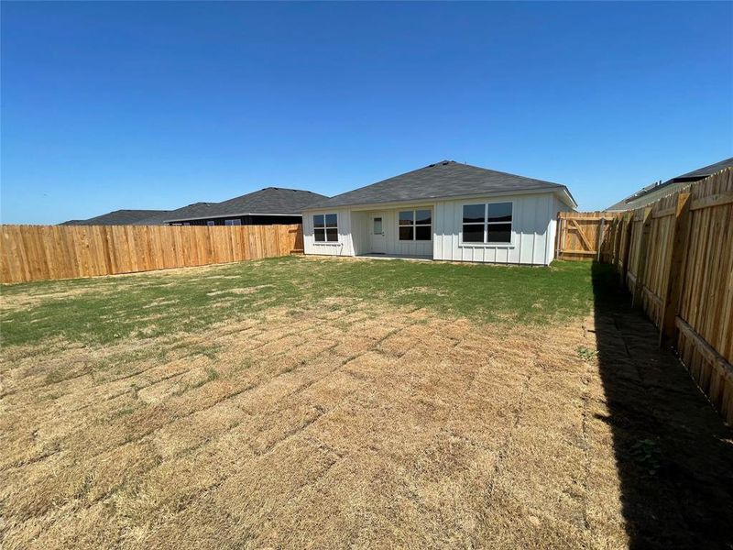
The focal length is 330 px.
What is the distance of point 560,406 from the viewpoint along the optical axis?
8.80 ft

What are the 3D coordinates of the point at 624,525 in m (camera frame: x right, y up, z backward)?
(1.29, -1.25, -1.63)

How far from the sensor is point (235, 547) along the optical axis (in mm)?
1563

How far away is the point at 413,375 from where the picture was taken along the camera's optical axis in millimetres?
3291

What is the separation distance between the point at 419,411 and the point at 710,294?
2.67 meters

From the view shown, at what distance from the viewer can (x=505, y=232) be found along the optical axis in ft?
36.5

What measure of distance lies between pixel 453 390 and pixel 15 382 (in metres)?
4.43

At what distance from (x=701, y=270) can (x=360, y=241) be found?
13.5 metres

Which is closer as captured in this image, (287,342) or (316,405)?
(316,405)

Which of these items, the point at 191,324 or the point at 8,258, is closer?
the point at 191,324

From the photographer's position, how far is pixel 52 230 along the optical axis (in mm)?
10938

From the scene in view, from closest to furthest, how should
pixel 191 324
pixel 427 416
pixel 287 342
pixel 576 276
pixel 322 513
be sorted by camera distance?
pixel 322 513 < pixel 427 416 < pixel 287 342 < pixel 191 324 < pixel 576 276

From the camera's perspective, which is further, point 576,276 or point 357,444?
point 576,276

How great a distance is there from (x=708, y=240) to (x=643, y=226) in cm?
338

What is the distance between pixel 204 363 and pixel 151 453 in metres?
1.53

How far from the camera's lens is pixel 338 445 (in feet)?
7.47

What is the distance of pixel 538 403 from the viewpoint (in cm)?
273

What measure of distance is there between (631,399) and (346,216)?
1363 centimetres

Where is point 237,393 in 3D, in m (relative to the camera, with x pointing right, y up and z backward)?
(-1.19, -1.10, -3.01)

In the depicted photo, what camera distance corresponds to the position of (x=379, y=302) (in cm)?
641

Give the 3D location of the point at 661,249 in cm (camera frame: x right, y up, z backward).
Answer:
(404, 35, -446)

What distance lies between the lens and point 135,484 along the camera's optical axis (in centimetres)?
196

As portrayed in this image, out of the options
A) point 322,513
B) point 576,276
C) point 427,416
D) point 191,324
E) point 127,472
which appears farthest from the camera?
point 576,276
